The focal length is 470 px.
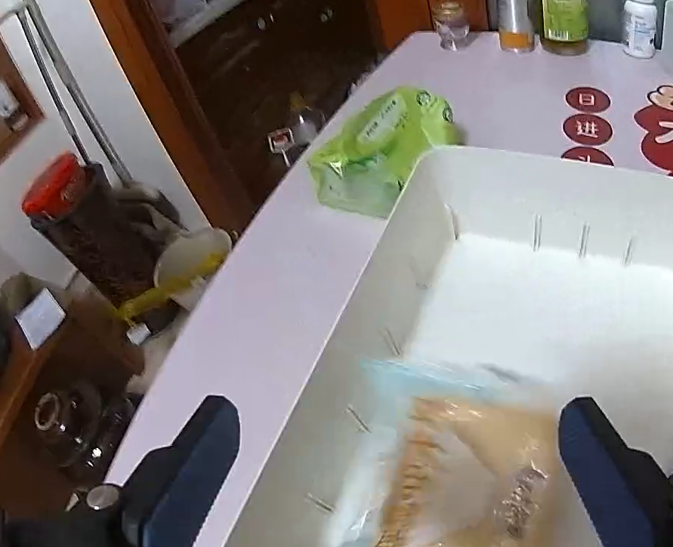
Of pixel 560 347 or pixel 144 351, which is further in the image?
pixel 144 351

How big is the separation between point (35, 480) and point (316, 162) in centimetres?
117.4

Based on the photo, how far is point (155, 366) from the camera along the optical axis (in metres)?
1.327

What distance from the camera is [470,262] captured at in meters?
0.354

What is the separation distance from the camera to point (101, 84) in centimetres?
110.3

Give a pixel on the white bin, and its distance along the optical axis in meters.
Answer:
[586,192], 0.286 meters

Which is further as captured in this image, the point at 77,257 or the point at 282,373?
the point at 77,257

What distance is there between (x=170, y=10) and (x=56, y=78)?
38.3 centimetres

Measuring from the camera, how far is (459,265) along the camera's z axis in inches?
13.98

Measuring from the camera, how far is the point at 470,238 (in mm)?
367

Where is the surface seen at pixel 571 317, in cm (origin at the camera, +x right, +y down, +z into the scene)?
(16.5, 3.1, 29.8)

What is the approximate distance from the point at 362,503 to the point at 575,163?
260mm

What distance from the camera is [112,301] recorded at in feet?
4.308

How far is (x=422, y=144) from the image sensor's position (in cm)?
42.6

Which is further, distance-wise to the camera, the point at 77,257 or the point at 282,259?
the point at 77,257

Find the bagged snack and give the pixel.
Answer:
[443,486]

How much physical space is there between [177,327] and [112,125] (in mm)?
648

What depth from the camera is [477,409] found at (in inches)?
9.25

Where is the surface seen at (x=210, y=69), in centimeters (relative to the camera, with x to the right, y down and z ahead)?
(-38.6, -59.9, 124.9)
